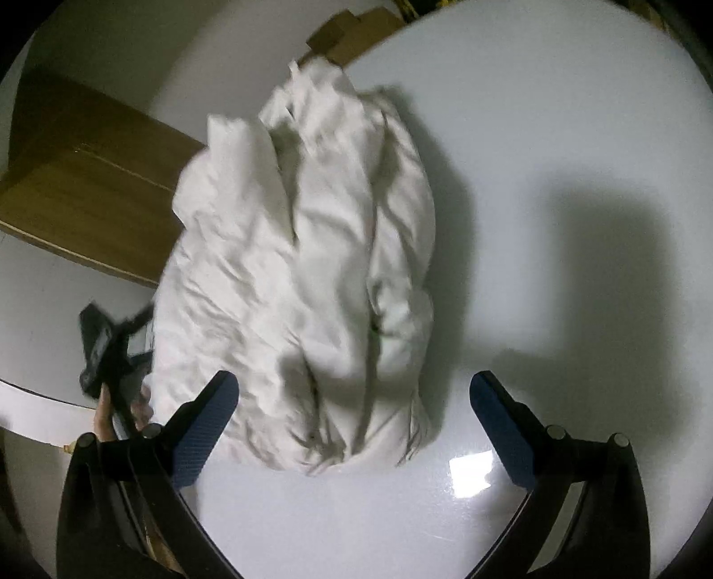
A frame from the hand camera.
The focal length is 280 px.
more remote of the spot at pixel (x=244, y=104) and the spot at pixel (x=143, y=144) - The spot at pixel (x=244, y=104).
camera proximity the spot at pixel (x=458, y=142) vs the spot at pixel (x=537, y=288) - The spot at pixel (x=537, y=288).
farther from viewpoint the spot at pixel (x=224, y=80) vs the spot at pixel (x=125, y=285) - The spot at pixel (x=224, y=80).
